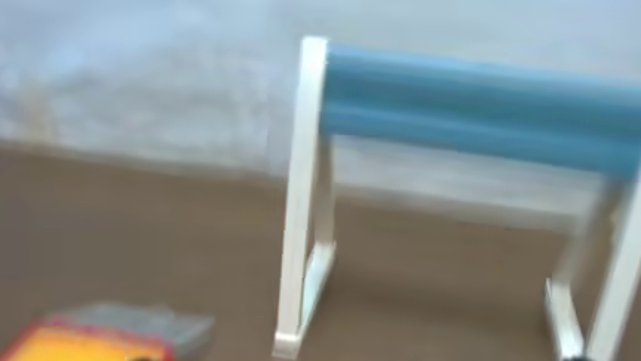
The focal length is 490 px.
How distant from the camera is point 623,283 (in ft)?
1.278

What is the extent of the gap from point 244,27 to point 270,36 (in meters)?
0.039

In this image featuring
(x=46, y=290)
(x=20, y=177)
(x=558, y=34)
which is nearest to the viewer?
(x=46, y=290)

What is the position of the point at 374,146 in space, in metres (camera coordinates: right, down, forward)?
(0.083, -0.051, 0.736)

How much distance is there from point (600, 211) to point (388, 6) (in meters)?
0.374

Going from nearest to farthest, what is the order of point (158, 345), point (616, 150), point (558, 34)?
point (616, 150) → point (158, 345) → point (558, 34)

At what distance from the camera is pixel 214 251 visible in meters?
0.613

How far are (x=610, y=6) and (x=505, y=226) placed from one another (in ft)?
1.029

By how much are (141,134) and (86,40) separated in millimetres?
153

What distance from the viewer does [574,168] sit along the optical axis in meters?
0.377

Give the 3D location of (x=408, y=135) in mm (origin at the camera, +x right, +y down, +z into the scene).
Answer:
(74, -37, 404)

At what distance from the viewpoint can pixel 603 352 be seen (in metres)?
0.410

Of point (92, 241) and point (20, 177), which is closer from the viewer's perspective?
point (92, 241)

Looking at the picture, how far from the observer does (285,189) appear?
0.754 m

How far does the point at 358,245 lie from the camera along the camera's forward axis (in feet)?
2.069

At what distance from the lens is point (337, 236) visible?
650 millimetres

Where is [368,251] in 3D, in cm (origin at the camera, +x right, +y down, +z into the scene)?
(6.3, 9.2, 62.1)

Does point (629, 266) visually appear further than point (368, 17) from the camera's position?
No

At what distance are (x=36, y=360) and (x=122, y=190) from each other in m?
0.371

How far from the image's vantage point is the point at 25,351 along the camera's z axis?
0.395 m

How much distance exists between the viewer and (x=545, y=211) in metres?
0.717

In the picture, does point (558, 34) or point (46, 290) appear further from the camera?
point (558, 34)

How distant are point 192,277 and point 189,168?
272mm
